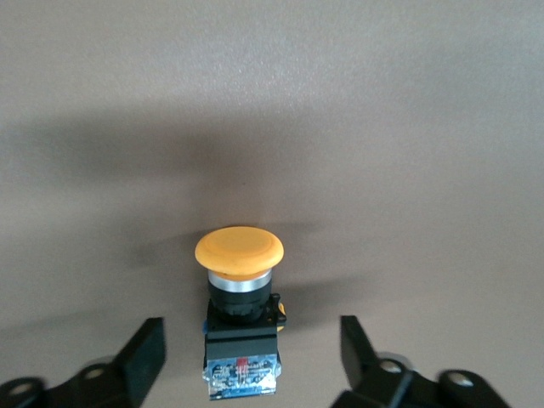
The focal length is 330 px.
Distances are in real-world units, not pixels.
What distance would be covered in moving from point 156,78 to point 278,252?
9.1 cm

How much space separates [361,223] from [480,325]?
0.11 meters

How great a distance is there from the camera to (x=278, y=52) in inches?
5.67

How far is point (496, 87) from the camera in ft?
0.53

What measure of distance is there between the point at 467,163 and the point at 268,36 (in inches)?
4.68

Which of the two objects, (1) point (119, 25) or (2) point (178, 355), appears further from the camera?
(2) point (178, 355)

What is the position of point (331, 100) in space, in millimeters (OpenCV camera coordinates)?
(26, -49, 152)

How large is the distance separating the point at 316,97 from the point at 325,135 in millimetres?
18

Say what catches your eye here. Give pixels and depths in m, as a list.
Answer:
- button [240, 319]: 0.144 m

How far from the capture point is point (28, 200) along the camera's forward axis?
14.6 cm

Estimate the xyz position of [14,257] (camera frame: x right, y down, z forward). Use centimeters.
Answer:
(-12.1, 2.4, 15.1)

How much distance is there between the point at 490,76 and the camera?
160 mm

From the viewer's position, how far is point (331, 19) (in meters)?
0.14

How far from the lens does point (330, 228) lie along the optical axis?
169mm

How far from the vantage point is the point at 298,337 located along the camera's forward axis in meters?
0.18

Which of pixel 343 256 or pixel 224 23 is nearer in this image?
pixel 224 23

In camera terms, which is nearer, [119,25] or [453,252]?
[119,25]

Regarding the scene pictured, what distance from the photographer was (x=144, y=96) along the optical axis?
141 mm
